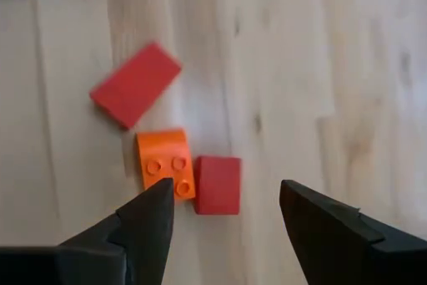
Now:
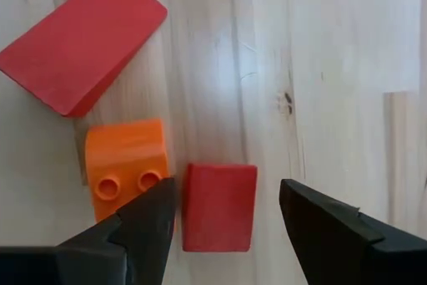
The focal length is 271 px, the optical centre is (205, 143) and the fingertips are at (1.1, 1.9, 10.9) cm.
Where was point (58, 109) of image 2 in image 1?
[125, 122]
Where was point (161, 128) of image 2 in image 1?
[184, 133]
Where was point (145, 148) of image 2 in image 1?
[176, 144]
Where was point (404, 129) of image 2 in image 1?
[330, 140]
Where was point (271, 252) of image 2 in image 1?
[252, 213]
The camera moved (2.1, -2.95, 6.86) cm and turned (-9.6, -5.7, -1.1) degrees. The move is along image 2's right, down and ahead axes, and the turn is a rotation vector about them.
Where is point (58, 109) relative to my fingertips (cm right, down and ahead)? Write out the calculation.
Match in image 1: (125, 122)
Lens distortion: small
Without the rotation = (125, 122) rotated by (9.6, 5.7, 1.1) degrees = (153, 75)
Shift in x = 153 - 58 = 95 px
Pixels from centre = 153 - 205 = -52 px
Depth = (focal length * move right - pixels from centre * move ahead) / shift = (271 * 2.1 - (-52) * 6.86) / 95 = (569.1 - (-356.72)) / 95 = 925.82 / 95 = 9.7 cm
Right of the camera = (x - centre x) * depth / focal length = (58 - 205) * 9.7 / 271 = -5.3 cm
Down from the camera = (y - centre y) * depth / focal length = (109 - 143) * 9.7 / 271 = -1.2 cm
Offset = (right, down, depth) - fingertips = (-5.3, -1.2, 9.7) - (1.1, 1.9, 10.9) = (-6.4, -3.1, -1.2) cm
Between the fingers? no
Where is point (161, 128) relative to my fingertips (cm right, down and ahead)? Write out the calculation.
Match in image 1: (184, 133)
Lens distortion: small
Without the rotation = (184, 133) rotated by (9.6, 5.7, 1.1) degrees = (212, 87)
Shift in x = 212 - 161 = 51 px
Pixels from centre = 212 - 205 = 7 px
Depth = (focal length * move right - pixels from centre * move ahead) / shift = (271 * 2.1 - 7 * 6.86) / 51 = (569.1 - 48.02) / 51 = 521.08 / 51 = 10.2 cm
Right of the camera = (x - centre x) * depth / focal length = (161 - 205) * 10.2 / 271 = -1.7 cm
Down from the camera = (y - centre y) * depth / focal length = (128 - 143) * 10.2 / 271 = -0.6 cm
Offset = (right, down, depth) - fingertips = (-1.7, -0.6, 10.2) - (1.1, 1.9, 10.9) = (-2.8, -2.5, -0.7) cm
Between the fingers? no
